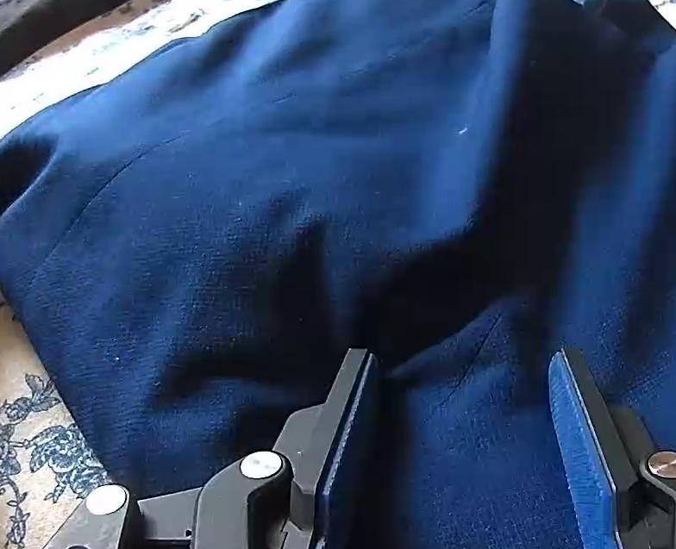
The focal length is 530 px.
**Give the depth of the surface at (162, 277) relative to the camera. (Unit: cm) Digits only.**
13.9

**Checking: how far is the surface at (465, 249) from my camera right now, in cm? Digits only.**
13.8

**which is nearer, the surface at (673, 190) or the surface at (115, 101)**
surface at (673, 190)

**Which one is closer up, the surface at (198, 249) or the surface at (460, 418)?**
surface at (460, 418)

**How far away from the viewer does the surface at (82, 165) sit, in cm? Digits only.**
17.0

**How distant is the surface at (673, 190) from the surface at (162, 277), in cm? Digits only.**
16.5

